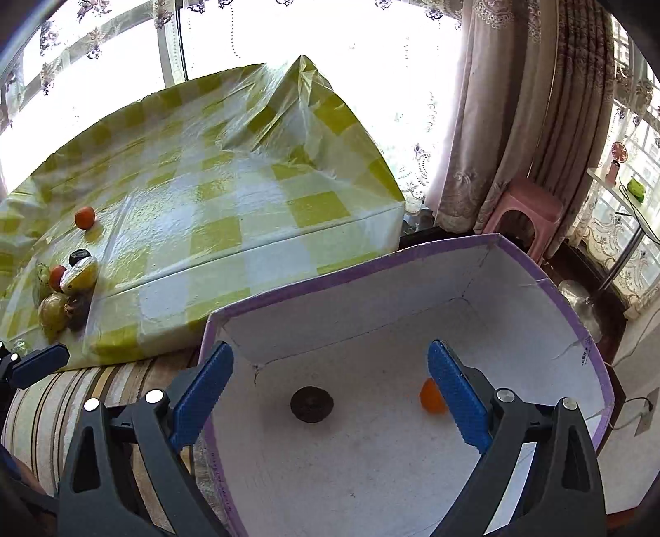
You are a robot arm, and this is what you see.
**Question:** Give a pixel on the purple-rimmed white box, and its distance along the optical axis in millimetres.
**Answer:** [342, 281], 205 millimeters

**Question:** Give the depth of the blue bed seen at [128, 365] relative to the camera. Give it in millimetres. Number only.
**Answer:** not in this picture

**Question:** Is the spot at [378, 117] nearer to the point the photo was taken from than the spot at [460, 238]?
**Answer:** no

